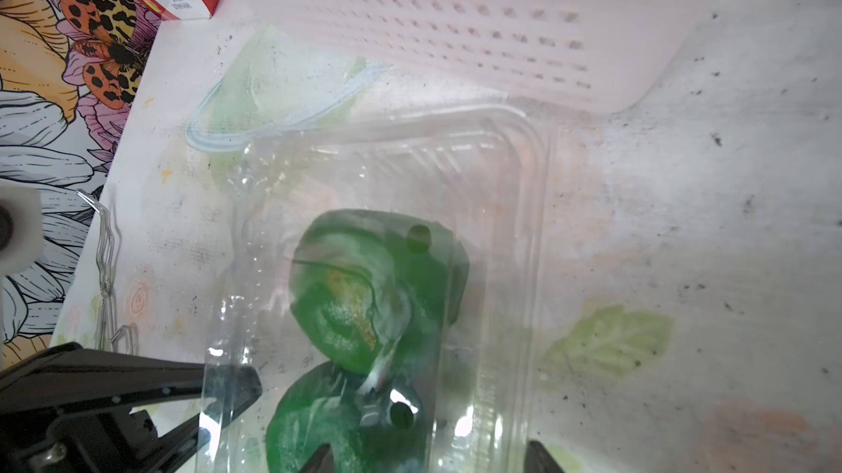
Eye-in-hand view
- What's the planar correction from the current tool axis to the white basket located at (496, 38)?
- right by 2.7 cm / up by 11.1 cm
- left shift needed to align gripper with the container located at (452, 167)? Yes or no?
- no
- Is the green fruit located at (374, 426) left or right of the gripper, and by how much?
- left by 2.2 cm
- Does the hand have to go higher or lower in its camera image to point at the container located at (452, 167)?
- up
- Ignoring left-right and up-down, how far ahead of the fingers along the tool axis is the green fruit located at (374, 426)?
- 2.5 cm
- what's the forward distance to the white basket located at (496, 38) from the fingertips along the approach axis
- 9.6 cm
